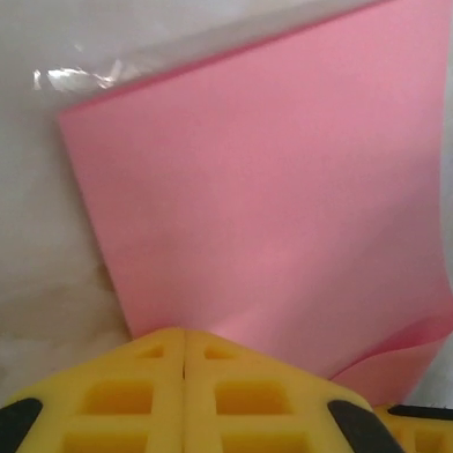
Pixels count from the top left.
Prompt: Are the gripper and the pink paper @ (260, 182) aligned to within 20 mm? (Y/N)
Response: N

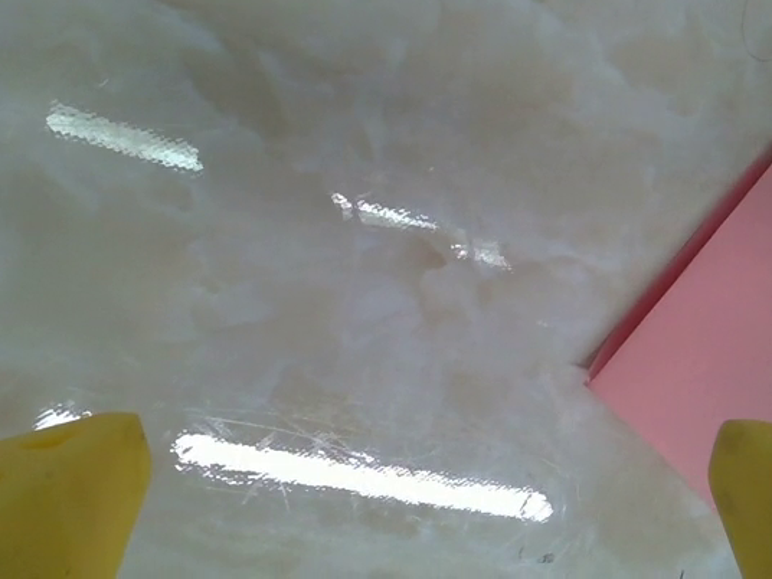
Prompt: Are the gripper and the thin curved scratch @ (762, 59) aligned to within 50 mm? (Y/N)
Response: N

